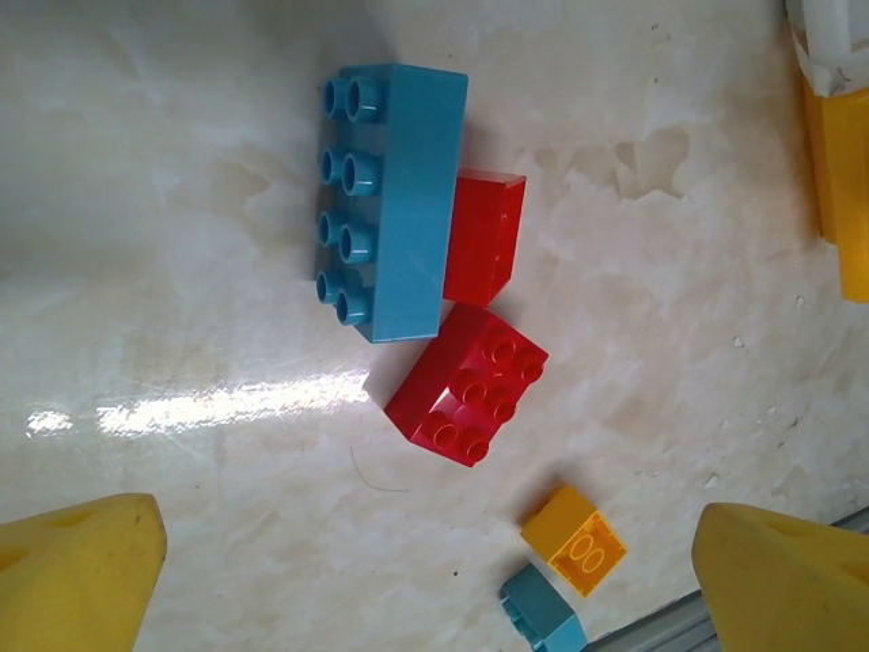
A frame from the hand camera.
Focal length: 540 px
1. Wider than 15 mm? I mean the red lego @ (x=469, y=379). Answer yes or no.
Yes
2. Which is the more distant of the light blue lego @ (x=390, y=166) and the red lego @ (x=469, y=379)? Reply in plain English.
The red lego.
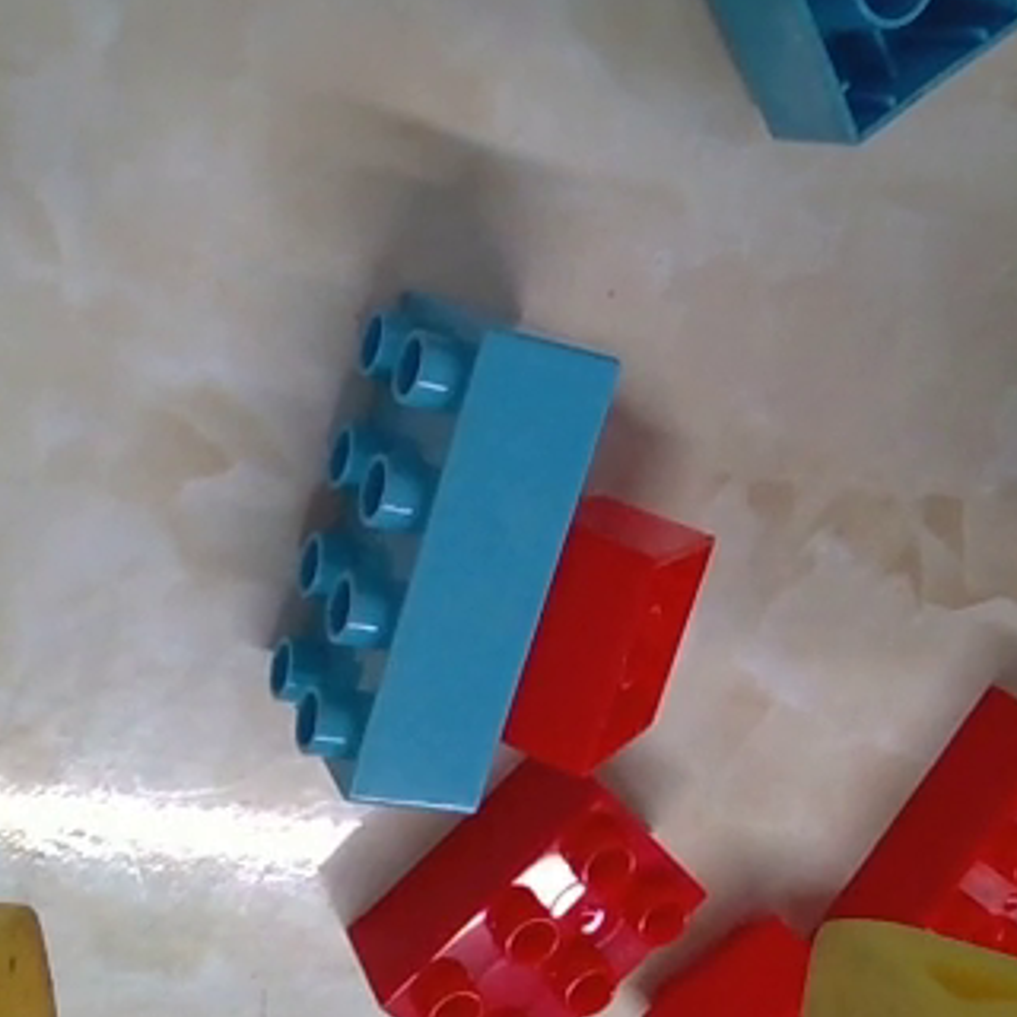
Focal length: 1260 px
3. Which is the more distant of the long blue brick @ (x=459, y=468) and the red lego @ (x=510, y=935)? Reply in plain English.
The red lego.
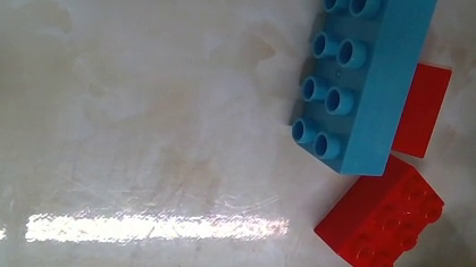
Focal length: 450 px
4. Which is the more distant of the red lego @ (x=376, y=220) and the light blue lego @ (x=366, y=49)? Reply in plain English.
The red lego.
